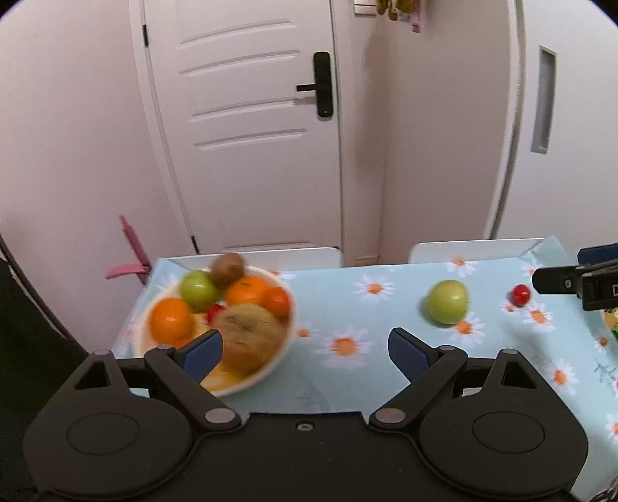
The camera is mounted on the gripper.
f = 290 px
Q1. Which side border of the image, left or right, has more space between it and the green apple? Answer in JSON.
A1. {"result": "right"}

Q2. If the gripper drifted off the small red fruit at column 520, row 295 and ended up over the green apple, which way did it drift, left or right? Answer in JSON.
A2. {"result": "left"}

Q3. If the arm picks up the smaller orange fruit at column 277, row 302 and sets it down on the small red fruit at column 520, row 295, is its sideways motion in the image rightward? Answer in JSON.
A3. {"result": "yes"}

